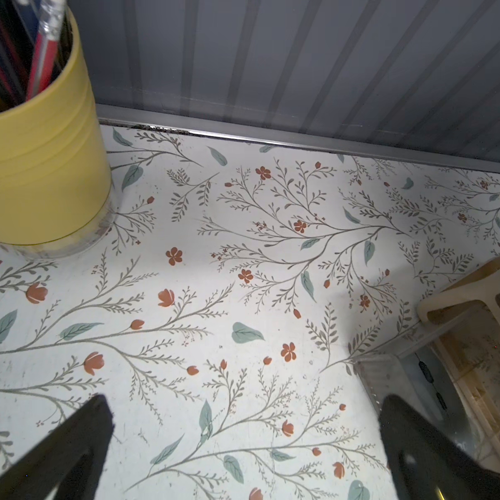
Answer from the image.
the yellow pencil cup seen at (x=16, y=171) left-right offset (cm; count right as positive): -11.5
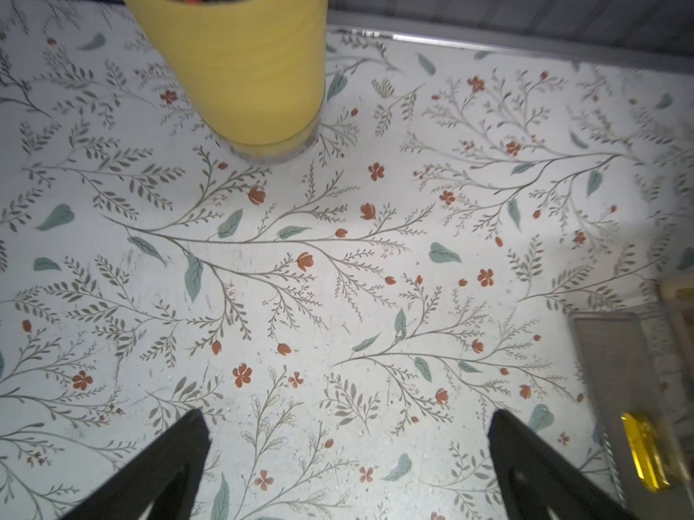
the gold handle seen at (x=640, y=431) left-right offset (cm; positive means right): +21.3
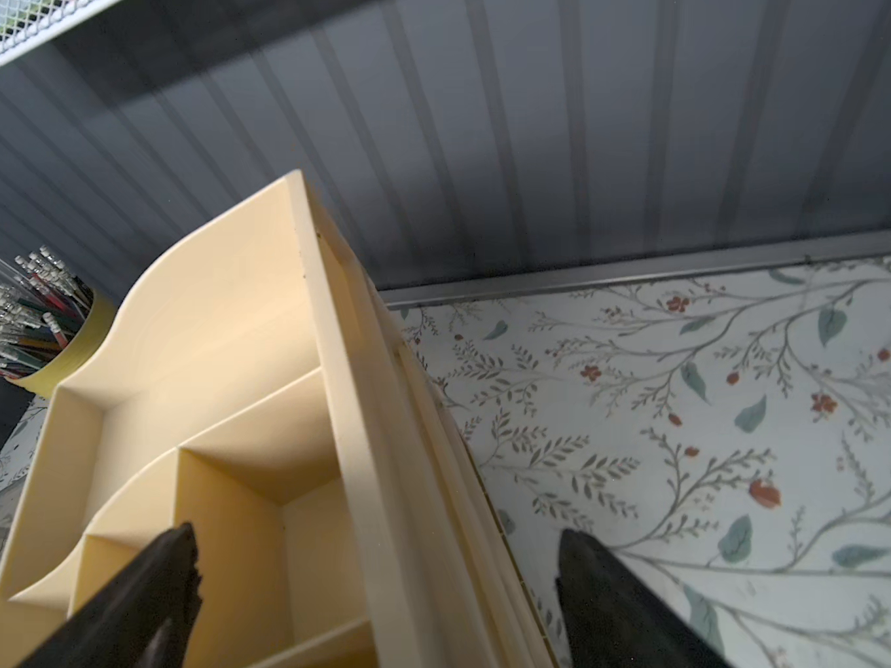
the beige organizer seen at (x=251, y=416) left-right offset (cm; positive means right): -4.7
